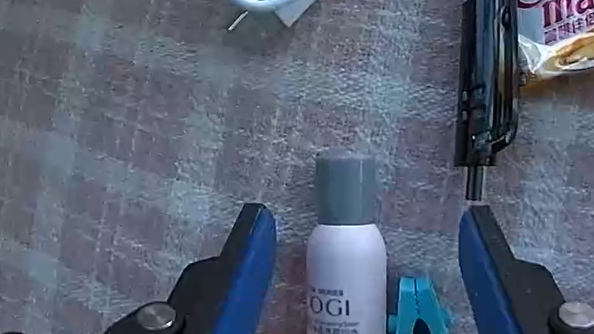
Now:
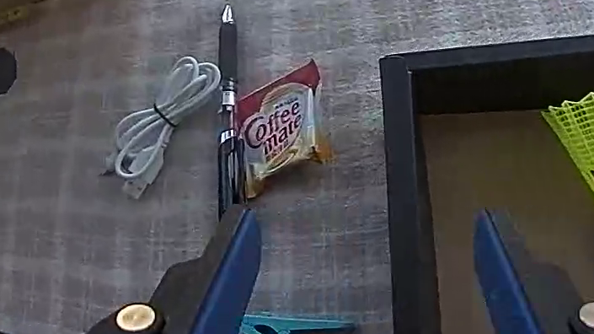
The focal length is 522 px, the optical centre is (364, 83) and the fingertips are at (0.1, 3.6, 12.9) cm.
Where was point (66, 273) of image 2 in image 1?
[78, 168]
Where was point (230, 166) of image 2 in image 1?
[493, 31]
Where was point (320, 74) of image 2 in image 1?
out of view
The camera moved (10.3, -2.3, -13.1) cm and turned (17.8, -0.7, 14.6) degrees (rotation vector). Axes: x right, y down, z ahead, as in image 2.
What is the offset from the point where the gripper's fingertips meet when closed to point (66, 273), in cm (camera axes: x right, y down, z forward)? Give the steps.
Same point in image 1: (78, 168)
Lens distortion: too large to triangulate
Estimated depth ≈ 25.8 cm
Right of the camera ≈ -17.7 cm
Down from the camera ≈ 11.3 cm
Offset = (right, down, depth) - fingertips = (-17.7, 11.3, 25.8) - (0.1, 3.6, 12.9) = (-17.8, 7.7, 12.9) cm
Between the fingers? no
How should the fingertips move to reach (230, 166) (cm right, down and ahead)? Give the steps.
Same point in image 1: (493, 31)
Lens distortion: small
With the camera's turn undone = (493, 31) rotated by (-17.8, 0.7, -14.6) degrees = (504, 161)
Parallax in x = 504 - 230 = 274 px
Pixels from centre = 504 - 364 = 140 px
Depth = (focal length * move right - pixels from centre * move ahead) / parallax = (522 * 10.3 - 140 * (-13.1)) / 274 = (5376.6 - (-1834)) / 274 = 7210.6 / 274 = 26.3 cm
Right of the camera ≈ -7.0 cm
Down from the camera ≈ 4.3 cm
Offset = (right, down, depth) - fingertips = (-7.0, 4.3, 26.3) - (0.1, 3.6, 12.9) = (-7.1, 0.7, 13.4) cm
Between the fingers? no
